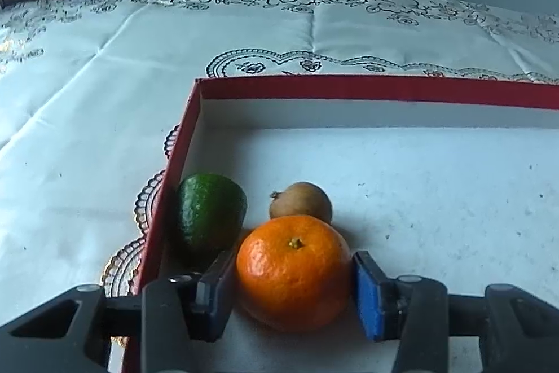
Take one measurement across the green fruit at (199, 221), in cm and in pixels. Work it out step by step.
True size ≈ 2.7 cm
Opposite edges: (176, 220), (242, 224)
Apparent size = √((242 − 176)² + (224 − 220)²) = 66 px
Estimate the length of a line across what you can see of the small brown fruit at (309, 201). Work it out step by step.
True size ≈ 2.5 cm
Opposite edges: (272, 199), (330, 203)
Apparent size = √((330 − 272)² + (203 − 199)²) = 58 px
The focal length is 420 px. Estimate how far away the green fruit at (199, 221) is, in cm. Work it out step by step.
Distance from the camera = focal length × true size ÷ apparent size = 420 × 2.7 ÷ 66 = 17.2 cm
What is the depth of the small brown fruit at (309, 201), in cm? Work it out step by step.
Distance from the camera = focal length × true size ÷ apparent size = 420 × 2.5 ÷ 58 = 18.1 cm
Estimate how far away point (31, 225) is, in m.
0.183
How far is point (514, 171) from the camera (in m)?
0.230
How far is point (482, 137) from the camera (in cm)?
25.4
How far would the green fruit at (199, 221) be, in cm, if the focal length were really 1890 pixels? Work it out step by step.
Distance from the camera = focal length × true size ÷ apparent size = 1890 × 2.7 ÷ 66 = 77.3 cm
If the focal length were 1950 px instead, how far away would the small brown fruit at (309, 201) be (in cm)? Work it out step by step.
Distance from the camera = focal length × true size ÷ apparent size = 1950 × 2.5 ÷ 58 = 84.1 cm
